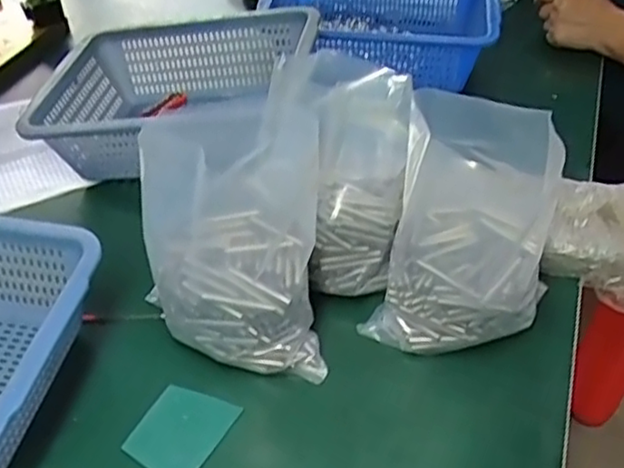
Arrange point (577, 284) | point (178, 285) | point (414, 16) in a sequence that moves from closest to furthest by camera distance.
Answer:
point (178, 285) < point (577, 284) < point (414, 16)

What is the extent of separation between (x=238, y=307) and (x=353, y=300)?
14.3 centimetres

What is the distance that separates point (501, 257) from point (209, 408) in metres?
0.277

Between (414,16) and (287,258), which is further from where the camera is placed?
(414,16)

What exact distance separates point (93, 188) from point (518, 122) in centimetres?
48.5

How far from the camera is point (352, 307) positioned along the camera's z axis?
627 millimetres

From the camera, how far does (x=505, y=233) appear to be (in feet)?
1.890

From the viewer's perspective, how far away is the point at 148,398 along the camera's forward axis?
0.560 metres

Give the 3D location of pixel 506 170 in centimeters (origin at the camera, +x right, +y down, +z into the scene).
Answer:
(16.5, -5.4, 55.9)

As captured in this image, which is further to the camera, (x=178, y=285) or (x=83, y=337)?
(x=83, y=337)

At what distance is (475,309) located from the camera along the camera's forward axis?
1.746 feet

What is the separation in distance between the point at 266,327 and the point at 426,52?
45.3 centimetres

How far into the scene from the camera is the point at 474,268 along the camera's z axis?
1.792 feet

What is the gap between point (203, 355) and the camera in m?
0.580

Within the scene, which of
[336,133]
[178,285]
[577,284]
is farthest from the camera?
[577,284]

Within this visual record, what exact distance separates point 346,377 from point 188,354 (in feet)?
0.463

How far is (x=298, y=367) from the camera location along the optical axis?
57.2 centimetres

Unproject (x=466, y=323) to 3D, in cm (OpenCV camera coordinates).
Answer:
(13.0, 7.5, 55.2)

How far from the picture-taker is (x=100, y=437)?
20.90 inches

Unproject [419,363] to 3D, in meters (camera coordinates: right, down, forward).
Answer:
(0.095, 0.114, 0.583)

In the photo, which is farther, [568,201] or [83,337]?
[568,201]

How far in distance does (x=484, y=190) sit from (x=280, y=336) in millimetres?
213

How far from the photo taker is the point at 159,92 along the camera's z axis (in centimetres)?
85.9
